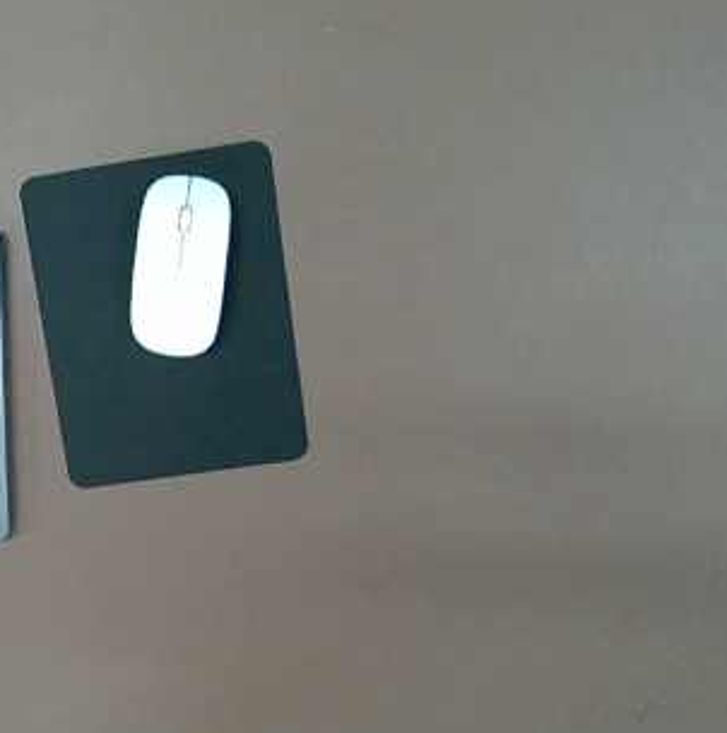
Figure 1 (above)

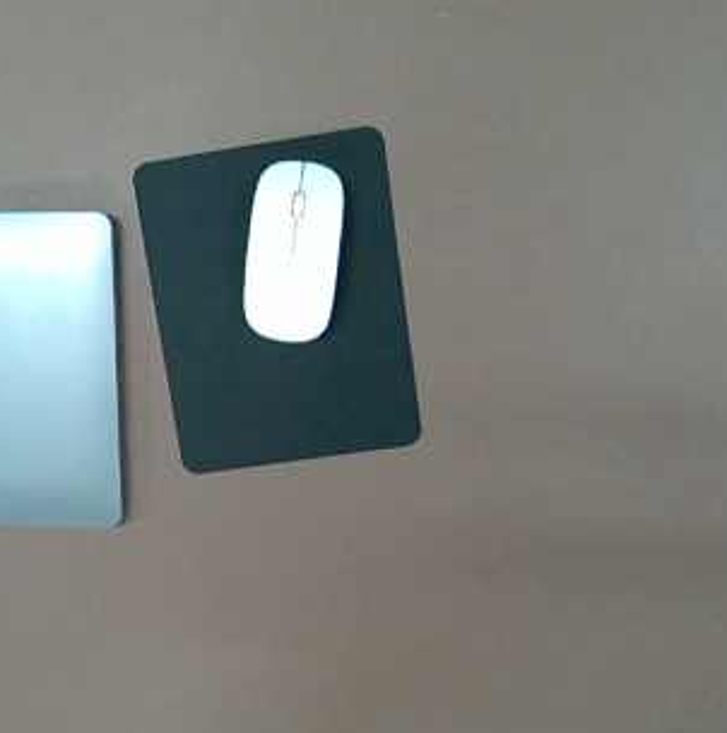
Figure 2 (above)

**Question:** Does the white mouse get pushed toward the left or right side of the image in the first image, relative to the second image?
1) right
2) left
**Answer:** 2)

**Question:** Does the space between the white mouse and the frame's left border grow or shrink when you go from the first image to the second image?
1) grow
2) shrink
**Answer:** 1)

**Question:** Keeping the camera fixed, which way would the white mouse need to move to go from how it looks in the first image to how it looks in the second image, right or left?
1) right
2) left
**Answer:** 1)

